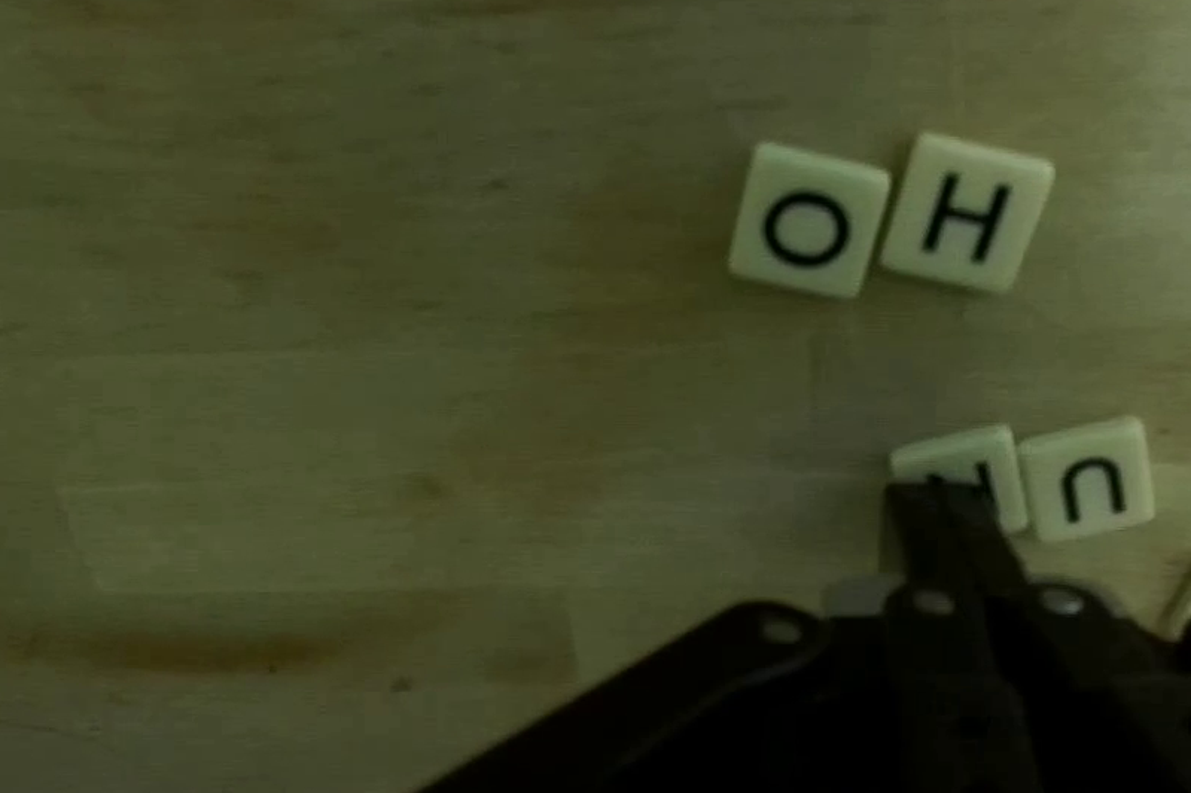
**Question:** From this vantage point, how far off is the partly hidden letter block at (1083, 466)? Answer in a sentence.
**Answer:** From where the picture was taken, the partly hidden letter block at (1083, 466) is about 7 inches away.

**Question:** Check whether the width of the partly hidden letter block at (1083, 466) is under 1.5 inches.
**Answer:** Yep

